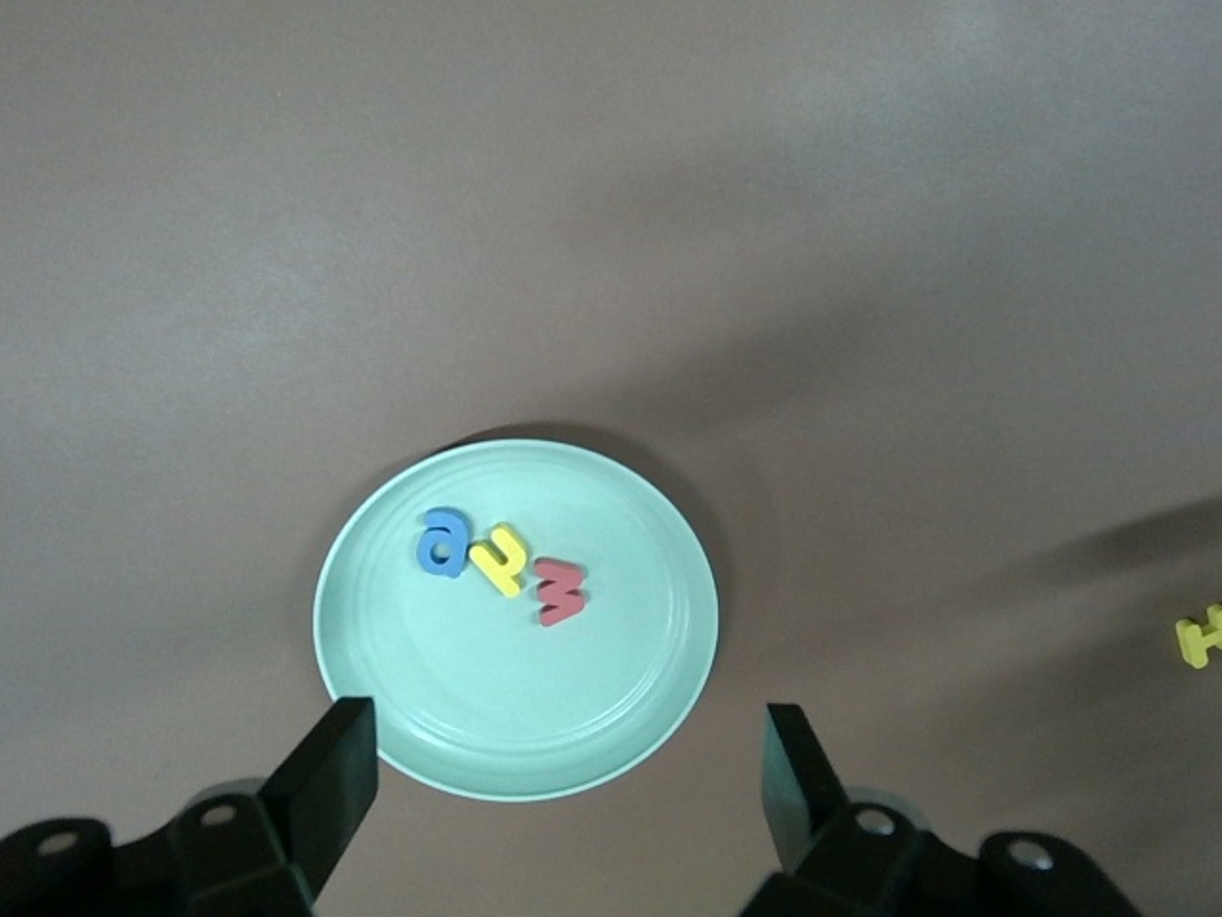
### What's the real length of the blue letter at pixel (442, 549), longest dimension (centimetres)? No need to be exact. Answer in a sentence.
From one end to the other, the blue letter at pixel (442, 549) is roughly 3 cm.

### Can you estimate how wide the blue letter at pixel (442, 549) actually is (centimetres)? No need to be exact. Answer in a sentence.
The blue letter at pixel (442, 549) is approximately 2 cm in width.

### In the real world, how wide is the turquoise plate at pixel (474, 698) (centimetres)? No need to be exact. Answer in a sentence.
The width across the turquoise plate at pixel (474, 698) works out to 20 cm.

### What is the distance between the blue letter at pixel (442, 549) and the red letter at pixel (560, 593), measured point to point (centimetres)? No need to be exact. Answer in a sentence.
A straight line from the blue letter at pixel (442, 549) to the red letter at pixel (560, 593) would be 6 cm long.

